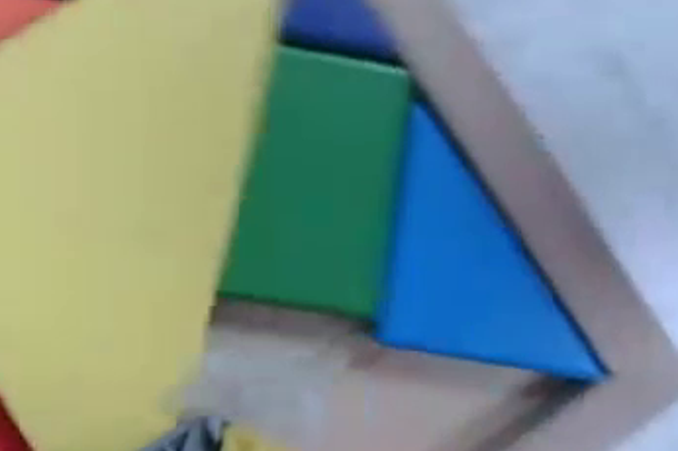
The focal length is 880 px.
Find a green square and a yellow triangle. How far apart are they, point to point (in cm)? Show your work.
Green square: pixel (306, 250), depth: about 12.2 cm
Yellow triangle: pixel (55, 187), depth: about 11.9 cm
Difference in the image plane: about 3.5 cm
Depth difference = 12.2 - 11.9 = 0.3 cm
Total distance = sqrt(difference in the image plane^2 + depth difference^2) = sqrt(3.5^2 + 0.3^2) = 3.5 cm
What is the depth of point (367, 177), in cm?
12.2
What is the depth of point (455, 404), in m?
0.134
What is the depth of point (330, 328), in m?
0.131
